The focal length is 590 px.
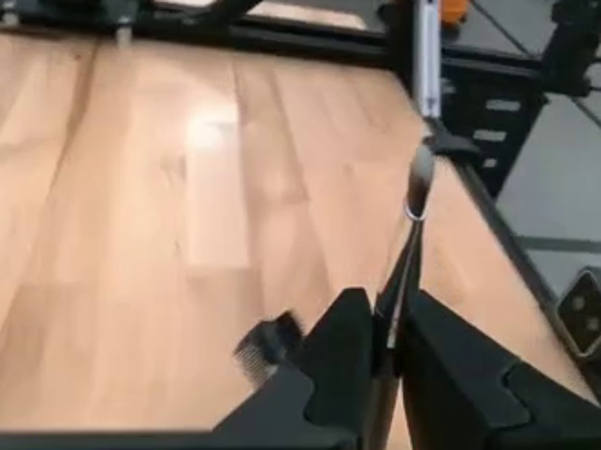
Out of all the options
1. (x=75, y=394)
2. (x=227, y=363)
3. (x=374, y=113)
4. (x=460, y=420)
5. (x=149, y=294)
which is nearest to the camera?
(x=460, y=420)

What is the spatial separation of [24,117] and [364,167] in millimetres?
282

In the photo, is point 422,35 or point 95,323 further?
point 422,35

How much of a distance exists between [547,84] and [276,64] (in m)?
0.364

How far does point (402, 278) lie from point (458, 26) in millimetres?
3777

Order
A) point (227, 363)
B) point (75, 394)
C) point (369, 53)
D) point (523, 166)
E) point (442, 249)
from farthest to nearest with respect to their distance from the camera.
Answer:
point (523, 166), point (369, 53), point (442, 249), point (227, 363), point (75, 394)

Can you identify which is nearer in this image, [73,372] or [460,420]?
[460,420]

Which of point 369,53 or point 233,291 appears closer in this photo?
point 233,291

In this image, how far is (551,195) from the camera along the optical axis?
233.3cm

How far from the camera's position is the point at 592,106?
326.1 centimetres

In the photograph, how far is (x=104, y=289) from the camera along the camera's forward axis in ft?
1.156

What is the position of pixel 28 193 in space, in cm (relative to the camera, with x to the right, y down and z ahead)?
(-18.4, -2.2, 40.8)

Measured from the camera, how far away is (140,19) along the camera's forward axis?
0.634m

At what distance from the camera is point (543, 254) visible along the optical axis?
1.985 m

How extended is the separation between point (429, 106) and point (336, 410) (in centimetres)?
60.5

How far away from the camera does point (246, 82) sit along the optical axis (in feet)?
2.004

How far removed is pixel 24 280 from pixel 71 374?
0.075 meters

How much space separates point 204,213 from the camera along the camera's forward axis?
427 millimetres

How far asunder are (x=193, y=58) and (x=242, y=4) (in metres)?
0.091

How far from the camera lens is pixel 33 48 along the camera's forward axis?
57.7 centimetres

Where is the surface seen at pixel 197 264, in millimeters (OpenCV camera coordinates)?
(-66, 25, 385)

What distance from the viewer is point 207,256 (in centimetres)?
39.1

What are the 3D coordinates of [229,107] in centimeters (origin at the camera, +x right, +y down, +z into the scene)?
(-6.6, -11.0, 55.7)
